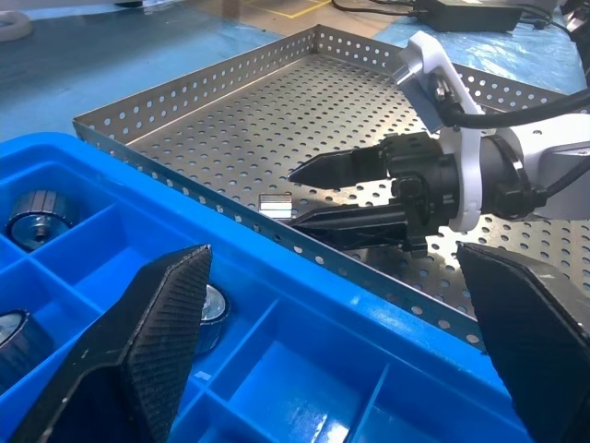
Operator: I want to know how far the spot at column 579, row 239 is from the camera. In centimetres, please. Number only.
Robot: 29.0
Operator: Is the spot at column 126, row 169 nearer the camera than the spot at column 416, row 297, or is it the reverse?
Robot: spot at column 416, row 297
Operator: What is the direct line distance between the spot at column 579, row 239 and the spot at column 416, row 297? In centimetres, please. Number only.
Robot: 20.5
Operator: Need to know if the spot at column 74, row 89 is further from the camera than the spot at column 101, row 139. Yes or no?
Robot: yes
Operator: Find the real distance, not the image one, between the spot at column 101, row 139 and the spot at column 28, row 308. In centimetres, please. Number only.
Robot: 13.9
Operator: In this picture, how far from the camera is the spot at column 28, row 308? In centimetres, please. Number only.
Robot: 18.2
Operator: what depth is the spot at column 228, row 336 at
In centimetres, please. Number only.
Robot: 19.4
